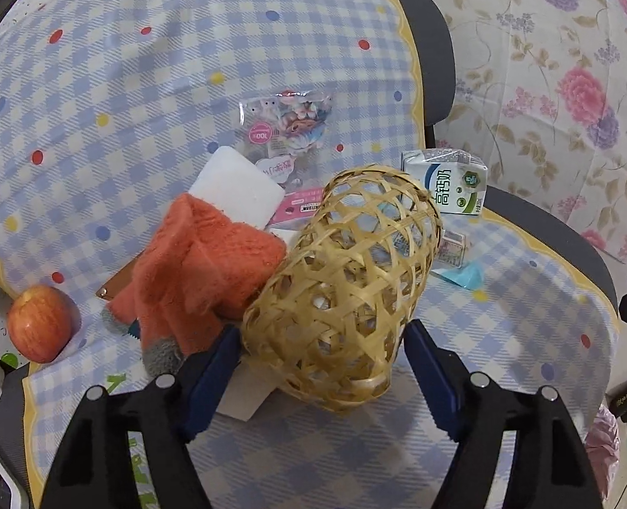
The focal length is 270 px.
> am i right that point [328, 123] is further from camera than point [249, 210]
yes
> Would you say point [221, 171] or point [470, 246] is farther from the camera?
point [470, 246]
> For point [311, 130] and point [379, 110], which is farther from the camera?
point [379, 110]
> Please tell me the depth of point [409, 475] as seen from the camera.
9.0 cm
